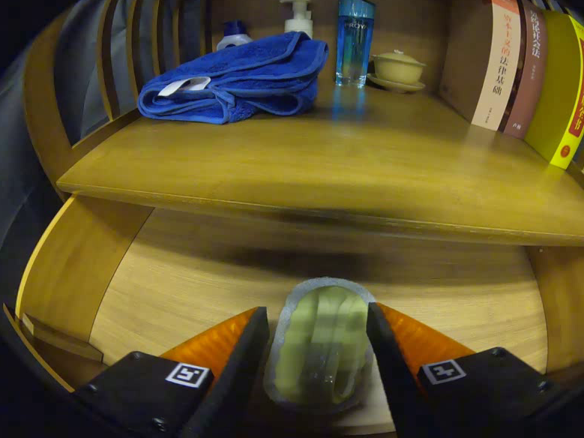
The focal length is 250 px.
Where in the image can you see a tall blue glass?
(354,40)

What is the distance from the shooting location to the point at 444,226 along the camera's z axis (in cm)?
10.8

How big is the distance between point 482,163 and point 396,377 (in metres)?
0.189

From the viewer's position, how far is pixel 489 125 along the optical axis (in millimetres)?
207

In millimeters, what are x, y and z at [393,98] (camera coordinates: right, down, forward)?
(135, -189, 275)

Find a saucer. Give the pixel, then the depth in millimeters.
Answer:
(397,87), 283 millimeters

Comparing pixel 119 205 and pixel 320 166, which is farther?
pixel 119 205

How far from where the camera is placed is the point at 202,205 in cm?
12.8

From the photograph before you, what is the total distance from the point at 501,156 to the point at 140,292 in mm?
399

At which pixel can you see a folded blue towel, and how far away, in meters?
(237,81), 0.179 meters

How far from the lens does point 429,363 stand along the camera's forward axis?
0.218ft

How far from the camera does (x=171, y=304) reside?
206mm

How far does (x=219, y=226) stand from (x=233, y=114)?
0.469 feet

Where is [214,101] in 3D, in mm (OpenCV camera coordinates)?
(-72, -119, 188)

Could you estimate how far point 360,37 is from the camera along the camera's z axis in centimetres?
25.0

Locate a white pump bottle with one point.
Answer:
(297, 16)

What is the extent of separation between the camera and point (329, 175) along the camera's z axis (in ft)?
0.451

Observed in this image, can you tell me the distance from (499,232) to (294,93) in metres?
0.197

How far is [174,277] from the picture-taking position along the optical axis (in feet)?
0.747

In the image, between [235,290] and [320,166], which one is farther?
[235,290]

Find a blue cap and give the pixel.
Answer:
(232, 29)

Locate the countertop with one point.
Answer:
(353, 166)

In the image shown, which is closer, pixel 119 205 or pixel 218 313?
pixel 218 313
